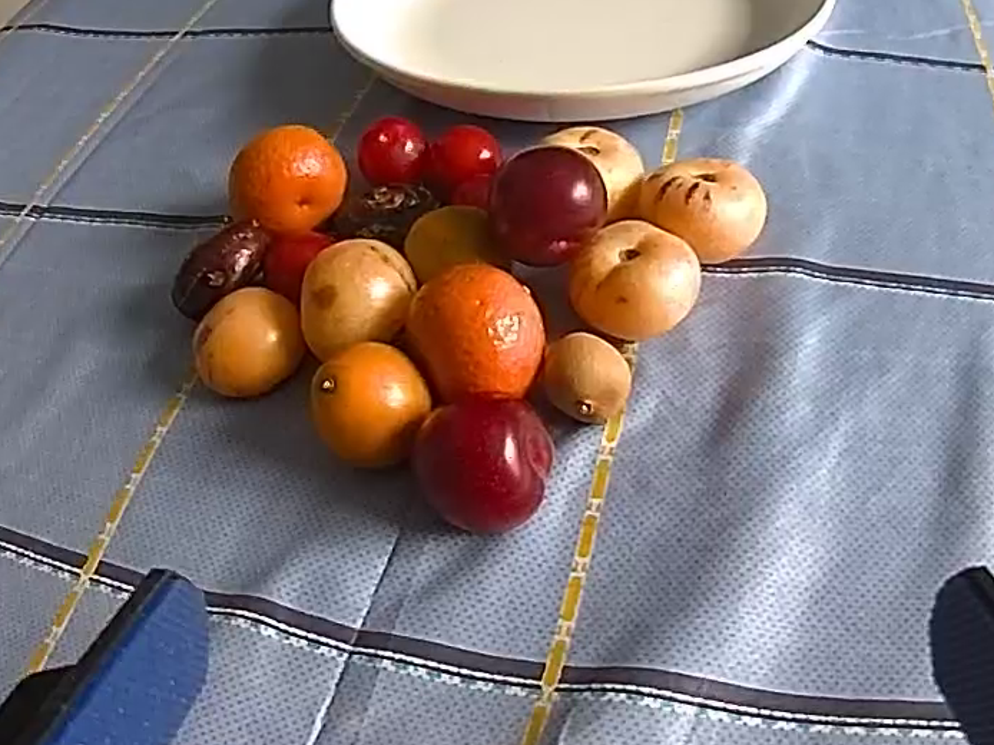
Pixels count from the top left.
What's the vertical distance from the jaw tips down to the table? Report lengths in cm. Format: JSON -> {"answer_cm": 10.8}
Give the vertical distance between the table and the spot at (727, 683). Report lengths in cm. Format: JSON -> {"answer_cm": 0.0}
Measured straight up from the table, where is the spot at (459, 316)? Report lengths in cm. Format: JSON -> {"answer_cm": 3.7}
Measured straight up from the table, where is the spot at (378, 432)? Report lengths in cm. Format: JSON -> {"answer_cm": 2.2}
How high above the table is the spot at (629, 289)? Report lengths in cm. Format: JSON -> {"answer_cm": 2.4}
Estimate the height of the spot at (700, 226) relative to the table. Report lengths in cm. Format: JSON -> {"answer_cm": 2.4}
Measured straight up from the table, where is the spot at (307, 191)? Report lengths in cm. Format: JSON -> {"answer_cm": 2.7}
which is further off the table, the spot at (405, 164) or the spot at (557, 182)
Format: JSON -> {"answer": "spot at (557, 182)"}
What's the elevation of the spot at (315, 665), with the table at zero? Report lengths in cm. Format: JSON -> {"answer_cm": 0.0}
